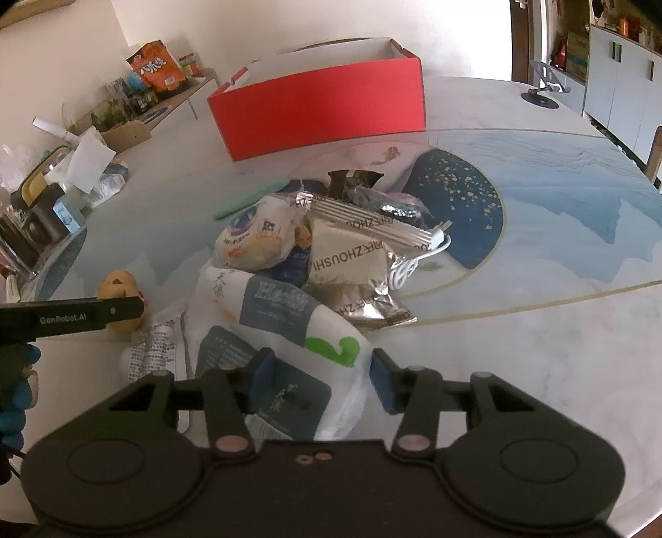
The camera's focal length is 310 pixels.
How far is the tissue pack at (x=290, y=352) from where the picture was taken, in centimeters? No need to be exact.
About 14 cm.

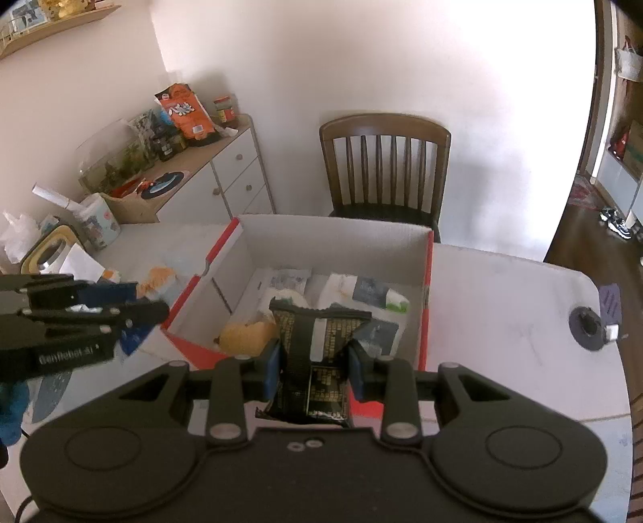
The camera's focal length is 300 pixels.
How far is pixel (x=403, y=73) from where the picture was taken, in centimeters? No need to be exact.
About 78 cm.

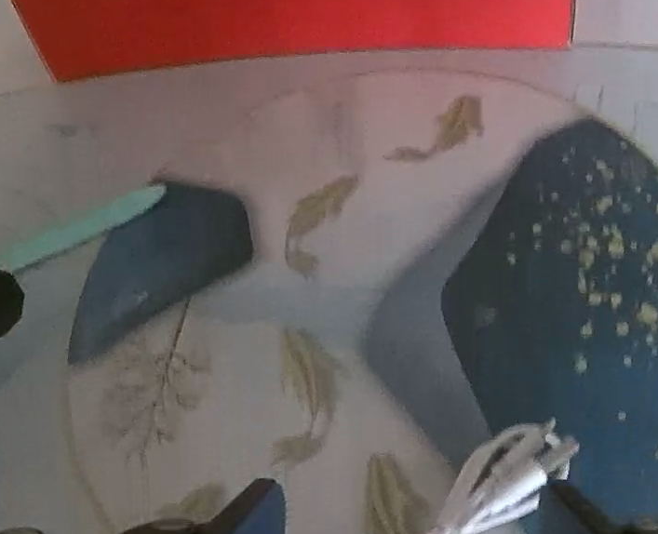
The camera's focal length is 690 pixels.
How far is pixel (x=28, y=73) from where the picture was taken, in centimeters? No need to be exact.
About 39 cm.

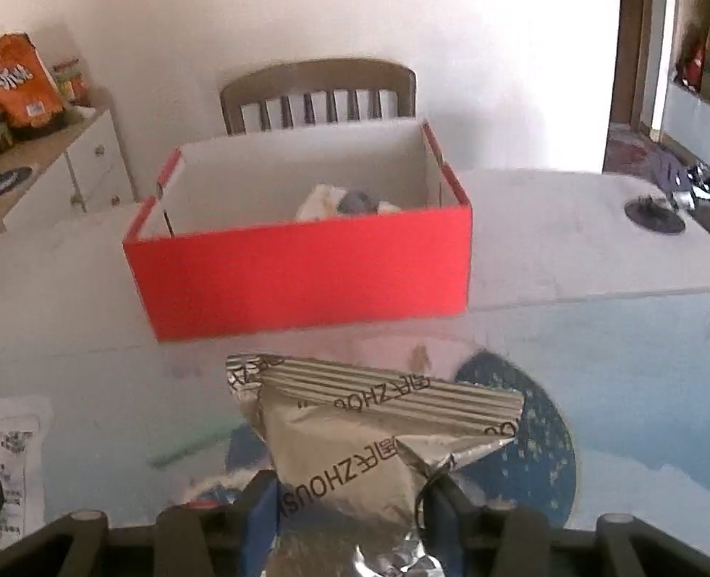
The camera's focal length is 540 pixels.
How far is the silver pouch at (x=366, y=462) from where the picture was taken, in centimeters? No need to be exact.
About 13 cm.

